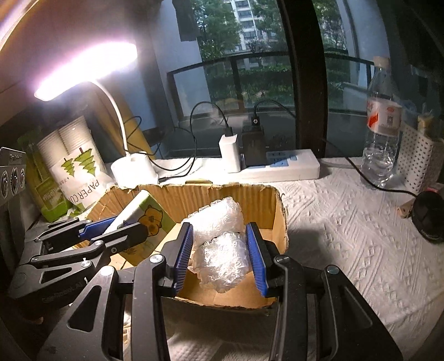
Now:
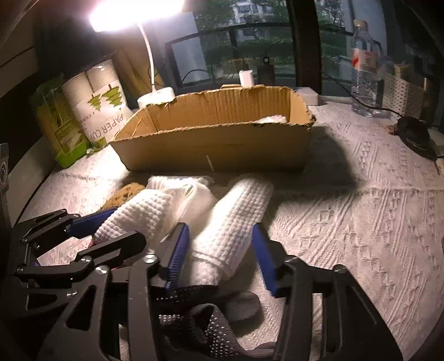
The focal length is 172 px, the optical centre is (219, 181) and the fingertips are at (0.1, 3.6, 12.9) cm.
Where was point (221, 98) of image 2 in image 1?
[186, 194]
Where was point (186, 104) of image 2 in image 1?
[149, 195]
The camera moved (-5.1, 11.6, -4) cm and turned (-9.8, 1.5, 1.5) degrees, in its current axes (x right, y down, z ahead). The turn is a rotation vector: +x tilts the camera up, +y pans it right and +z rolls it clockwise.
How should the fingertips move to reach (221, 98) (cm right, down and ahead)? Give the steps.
Match in image 1: (186, 194)
Lens distortion: too large to triangulate
Depth ≈ 25.5 cm
Right of the camera ≈ 0.4 cm
Down from the camera ≈ -13.4 cm
From the fingertips = (right, down, depth) - fingertips = (0.4, -13.4, 25.5) - (0.1, 3.6, 12.9) = (0.3, -17.0, 12.6) cm
Is that point where the fingertips would close? no
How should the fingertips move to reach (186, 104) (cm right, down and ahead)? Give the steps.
Match in image 1: (149, 195)
Lens distortion: too large to triangulate
Depth ≈ 27.2 cm
Right of the camera ≈ -5.7 cm
Down from the camera ≈ -13.3 cm
From the fingertips = (right, down, depth) - fingertips = (-5.7, -13.3, 27.2) - (0.1, 3.6, 12.9) = (-5.8, -16.9, 14.3) cm
Is that point where the fingertips would close? no
